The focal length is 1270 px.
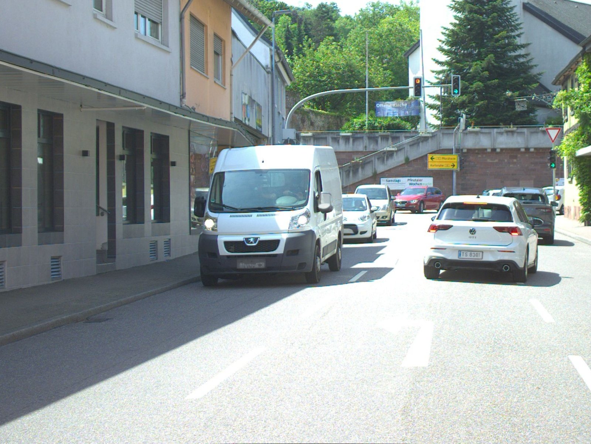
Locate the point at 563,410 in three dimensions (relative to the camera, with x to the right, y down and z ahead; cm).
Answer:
(191, 133, 898)

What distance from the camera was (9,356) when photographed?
509 inches

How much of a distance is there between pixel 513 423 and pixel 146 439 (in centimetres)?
244

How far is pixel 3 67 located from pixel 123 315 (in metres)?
3.57

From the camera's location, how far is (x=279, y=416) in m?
8.76

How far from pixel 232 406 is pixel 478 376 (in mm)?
2242

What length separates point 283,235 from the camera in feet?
70.4

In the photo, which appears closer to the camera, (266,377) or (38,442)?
(38,442)

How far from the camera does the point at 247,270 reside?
70.7 ft

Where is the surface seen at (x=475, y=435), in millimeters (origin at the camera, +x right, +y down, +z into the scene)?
(1134, 1331, 7952)

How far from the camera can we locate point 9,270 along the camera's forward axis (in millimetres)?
18965

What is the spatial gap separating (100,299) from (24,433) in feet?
32.2

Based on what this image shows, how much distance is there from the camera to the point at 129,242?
24358 millimetres

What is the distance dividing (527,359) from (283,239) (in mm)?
10000

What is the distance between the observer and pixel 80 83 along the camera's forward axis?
18.2 metres

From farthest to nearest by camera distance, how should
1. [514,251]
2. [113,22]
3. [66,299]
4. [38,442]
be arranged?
[113,22]
[514,251]
[66,299]
[38,442]

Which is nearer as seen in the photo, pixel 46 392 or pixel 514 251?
pixel 46 392

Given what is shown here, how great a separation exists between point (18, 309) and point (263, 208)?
635 centimetres

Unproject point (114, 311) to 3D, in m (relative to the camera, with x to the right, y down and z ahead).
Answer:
(-2.47, 1.22, 17.33)

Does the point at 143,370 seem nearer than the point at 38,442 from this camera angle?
No

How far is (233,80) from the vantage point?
35698 mm

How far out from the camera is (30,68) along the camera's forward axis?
53.8 ft

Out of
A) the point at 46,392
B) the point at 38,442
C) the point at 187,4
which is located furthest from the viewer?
the point at 187,4
